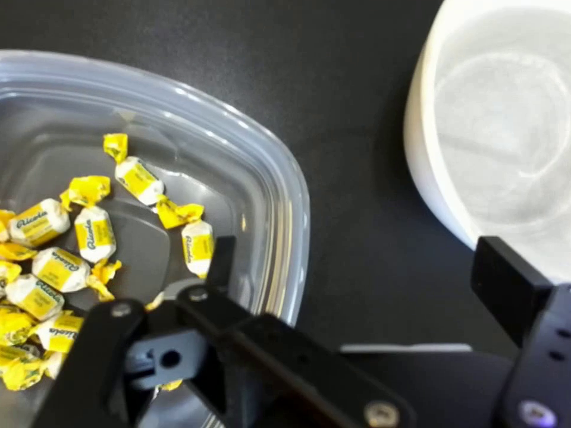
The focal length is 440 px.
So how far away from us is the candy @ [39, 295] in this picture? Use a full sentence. The distance from the camera to the candy @ [39, 295] is 206 mm.
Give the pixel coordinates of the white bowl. [511, 118]
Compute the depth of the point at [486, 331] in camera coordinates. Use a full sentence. The distance between the lens and the point at [486, 331] is 249 mm.
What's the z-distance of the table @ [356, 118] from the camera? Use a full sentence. The depth of the table @ [356, 118] is 248 mm.
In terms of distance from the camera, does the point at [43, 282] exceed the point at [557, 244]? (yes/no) no
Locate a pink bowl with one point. I can't spot any pink bowl.
